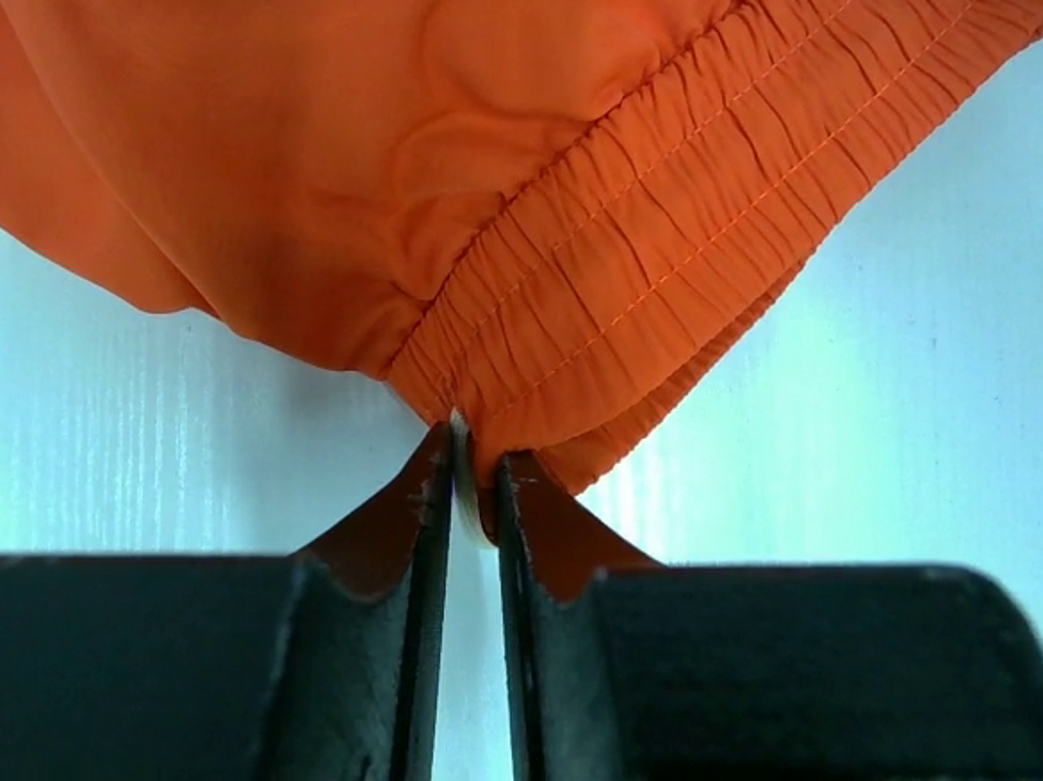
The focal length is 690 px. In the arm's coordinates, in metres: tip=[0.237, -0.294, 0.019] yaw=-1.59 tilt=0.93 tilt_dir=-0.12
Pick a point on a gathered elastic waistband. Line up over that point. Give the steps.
Gathered elastic waistband: at (722, 157)
Going straight down, the gripper lands at: (476, 453)
Error right in the image: about 0.051 m
Error up in the image: about 0.061 m
Image right, in the arm's axes = (cos(yaw), sin(yaw)) = (cos(-1.59), sin(-1.59)) = (-0.019, -1.000)
Image up, in the arm's axes = (-sin(yaw), cos(yaw)) = (1.000, -0.019)
Move = error right * image right + error up * image up = 0.051 * (-0.019, -1.000) + 0.061 * (1.000, -0.019) = (0.060, -0.052) m
New position = tip + move = (0.237, -0.294) + (0.060, -0.052) = (0.297, -0.346) m
Distance to move = sqrt(0.060^2 + (-0.052)^2) = 0.079 m
Lined up to begin with (within 0.02 m)? 0.079 >= 0.02, so no
